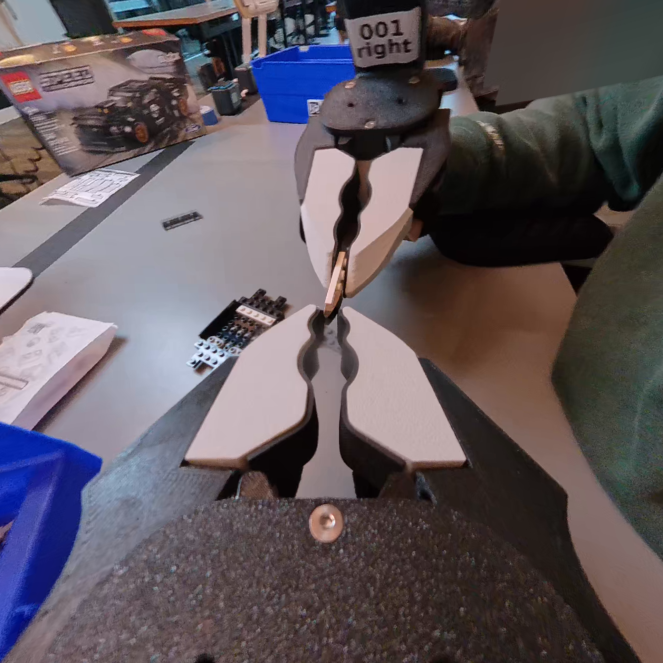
- larger camera distance the point at (160, 76) or the point at (587, 547): the point at (160, 76)
- the point at (638, 305) vs the point at (456, 3) nearer: the point at (638, 305)
- the point at (381, 195) or the point at (395, 425) in front: the point at (395, 425)
- dist the point at (160, 76) to the point at (587, 547): 767 mm
- camera-to-point at (328, 300) distance: 137 mm
- est. distance the point at (395, 425) to the point at (381, 195): 126 mm
